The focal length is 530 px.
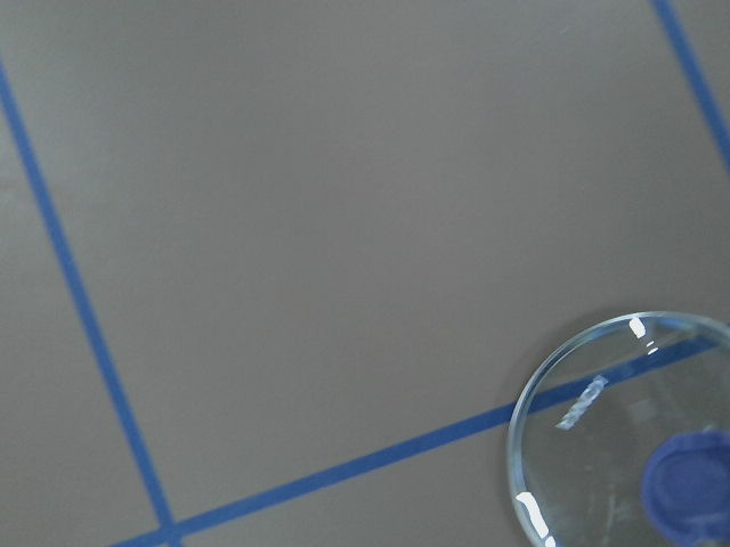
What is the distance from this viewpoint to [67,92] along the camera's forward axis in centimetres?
33.5

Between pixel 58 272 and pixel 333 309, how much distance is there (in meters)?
0.176

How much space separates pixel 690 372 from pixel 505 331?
111 millimetres

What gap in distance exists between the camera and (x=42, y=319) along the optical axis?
1.100 feet

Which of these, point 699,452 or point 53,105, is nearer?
point 699,452

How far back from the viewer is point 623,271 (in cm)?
31.6

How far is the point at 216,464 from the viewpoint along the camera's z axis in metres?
0.329

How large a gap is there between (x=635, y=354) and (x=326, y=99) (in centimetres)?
24.2

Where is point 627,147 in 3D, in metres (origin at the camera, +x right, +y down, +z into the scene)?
(0.157, -0.077, 0.316)

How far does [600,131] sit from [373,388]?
0.206 metres

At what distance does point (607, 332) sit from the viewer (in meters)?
0.316

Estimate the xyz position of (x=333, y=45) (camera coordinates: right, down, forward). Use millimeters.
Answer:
(-19, -142, 326)

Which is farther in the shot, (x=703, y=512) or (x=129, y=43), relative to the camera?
(x=129, y=43)

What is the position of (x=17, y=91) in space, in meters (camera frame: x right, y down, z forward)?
(-0.222, -0.118, 0.337)

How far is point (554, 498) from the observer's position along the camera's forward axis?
1.042ft

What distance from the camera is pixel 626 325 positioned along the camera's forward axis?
0.315 metres

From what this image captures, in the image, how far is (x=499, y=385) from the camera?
1.048 feet

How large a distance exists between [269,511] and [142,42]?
0.304m

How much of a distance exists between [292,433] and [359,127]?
7.61 inches

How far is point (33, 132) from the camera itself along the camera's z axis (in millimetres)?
336
